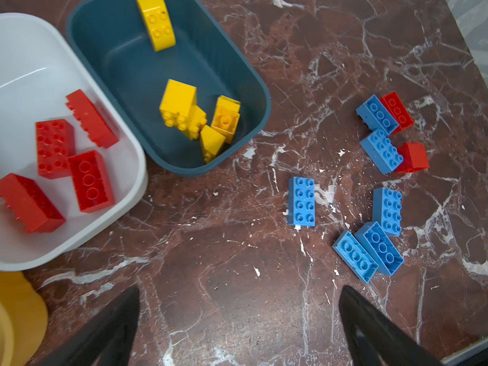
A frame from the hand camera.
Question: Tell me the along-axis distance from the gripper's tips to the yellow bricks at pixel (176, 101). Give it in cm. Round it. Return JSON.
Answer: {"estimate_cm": 19}

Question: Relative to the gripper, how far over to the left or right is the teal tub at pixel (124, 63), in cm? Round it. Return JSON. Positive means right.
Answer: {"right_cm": -16}

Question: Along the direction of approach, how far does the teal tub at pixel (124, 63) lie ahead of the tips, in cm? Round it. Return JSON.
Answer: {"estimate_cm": 28}

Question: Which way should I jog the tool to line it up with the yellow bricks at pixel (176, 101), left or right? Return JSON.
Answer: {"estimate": "left"}

